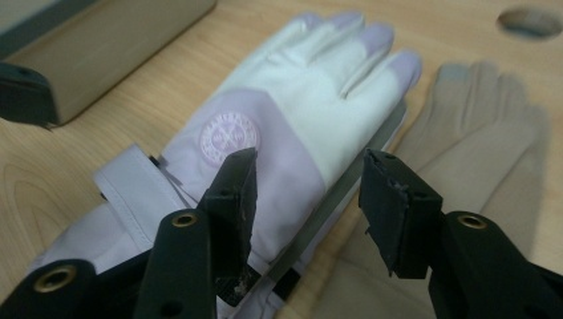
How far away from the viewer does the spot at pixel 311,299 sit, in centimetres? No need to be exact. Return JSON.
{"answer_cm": 16}
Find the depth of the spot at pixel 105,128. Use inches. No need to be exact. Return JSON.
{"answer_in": 10}
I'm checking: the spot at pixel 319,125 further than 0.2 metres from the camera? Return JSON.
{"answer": false}
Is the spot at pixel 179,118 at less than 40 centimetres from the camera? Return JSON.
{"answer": true}
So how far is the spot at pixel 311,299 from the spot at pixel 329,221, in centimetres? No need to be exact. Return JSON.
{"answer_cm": 5}
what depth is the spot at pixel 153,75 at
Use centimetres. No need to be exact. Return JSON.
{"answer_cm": 30}
